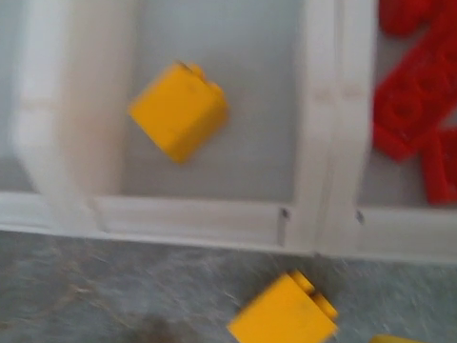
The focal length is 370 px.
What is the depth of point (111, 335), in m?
0.23
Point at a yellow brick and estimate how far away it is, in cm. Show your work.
Position in the image: (182, 109)
Edges: (152, 138), (210, 82)
Span in pixels = sqrt((210 - 152)^2 + (138 - 82)^2) = 81 px
Actual span ≈ 4.1 cm
Depth = focal length * actual span / span in pixels = 370 * 4.1 / 81 = 18.7 cm
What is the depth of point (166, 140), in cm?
18.9
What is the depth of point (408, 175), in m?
0.19
